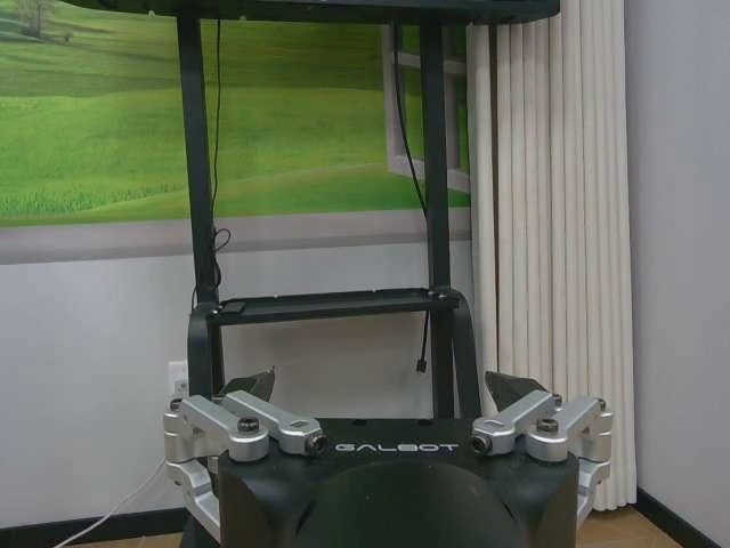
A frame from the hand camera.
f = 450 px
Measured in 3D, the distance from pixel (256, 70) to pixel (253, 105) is 8 cm.
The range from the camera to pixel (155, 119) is 101 cm.
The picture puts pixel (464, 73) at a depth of 108 cm.
